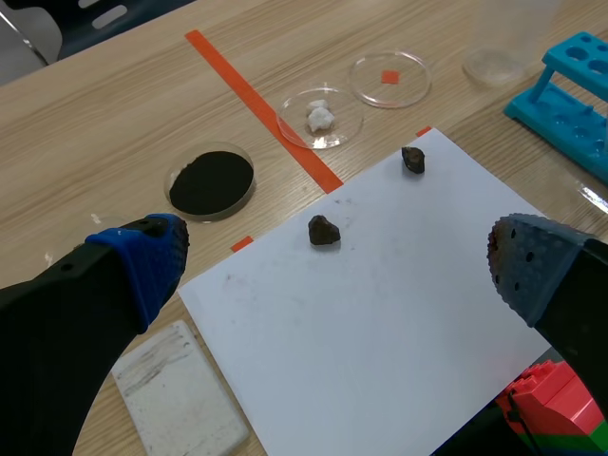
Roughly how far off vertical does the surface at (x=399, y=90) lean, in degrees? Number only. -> 90
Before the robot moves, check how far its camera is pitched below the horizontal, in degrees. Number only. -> 60
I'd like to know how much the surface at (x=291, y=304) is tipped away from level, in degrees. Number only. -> 0
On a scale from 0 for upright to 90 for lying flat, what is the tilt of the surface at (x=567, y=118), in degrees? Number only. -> 89
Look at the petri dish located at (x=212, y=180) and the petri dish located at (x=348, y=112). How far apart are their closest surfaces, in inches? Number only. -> 1.8
